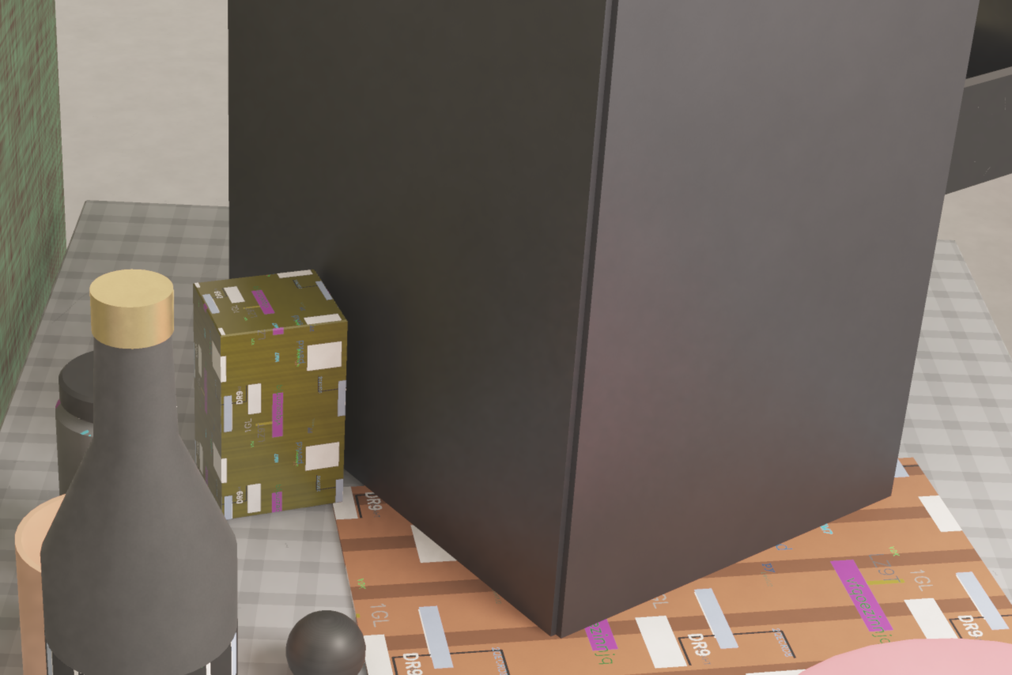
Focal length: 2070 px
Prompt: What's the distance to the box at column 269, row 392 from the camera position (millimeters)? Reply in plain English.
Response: Looks like 1124 millimeters.

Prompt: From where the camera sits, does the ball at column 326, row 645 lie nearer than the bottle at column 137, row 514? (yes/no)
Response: no

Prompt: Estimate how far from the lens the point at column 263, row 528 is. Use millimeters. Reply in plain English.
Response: 1154 millimeters or so.

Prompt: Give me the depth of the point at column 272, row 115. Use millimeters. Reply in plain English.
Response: It's about 1170 millimeters away.

